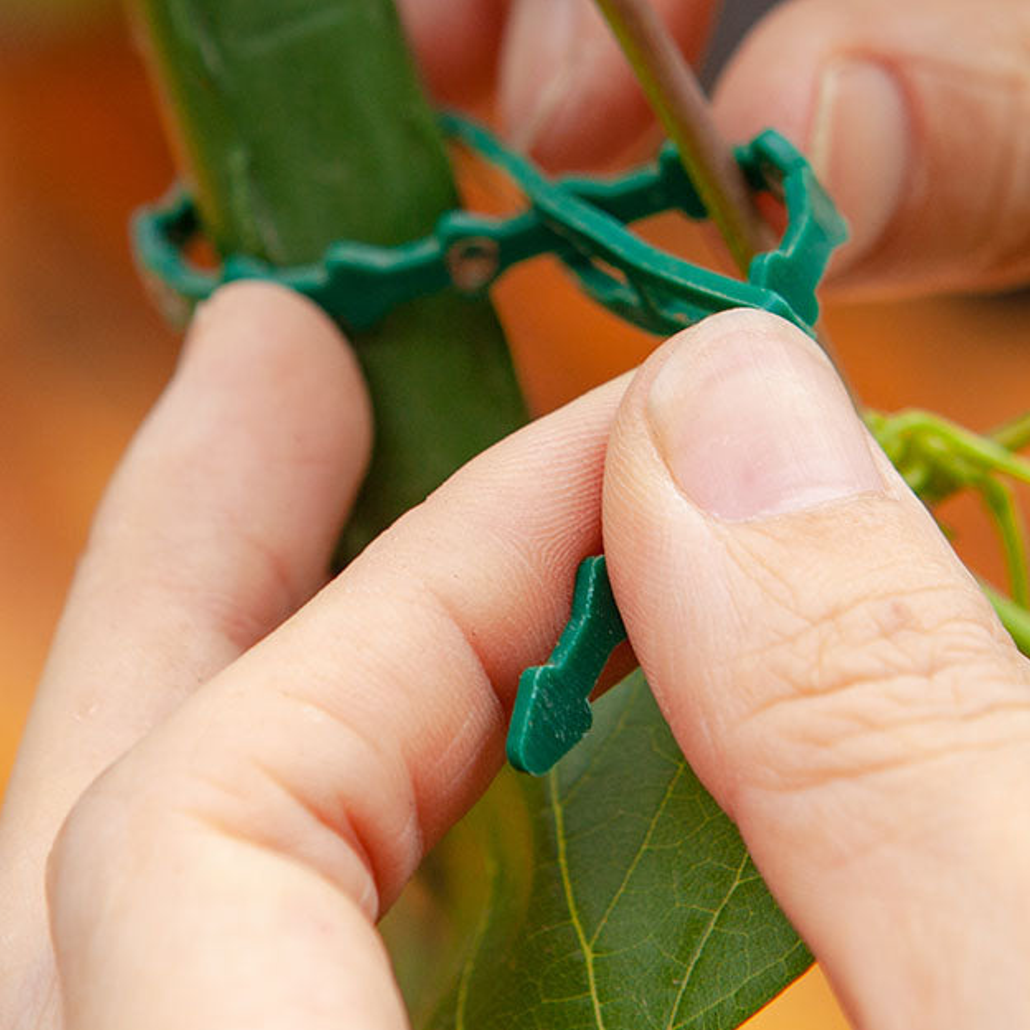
distance from camera to the green vine stem @ (989, 461) ... 177 millimetres.
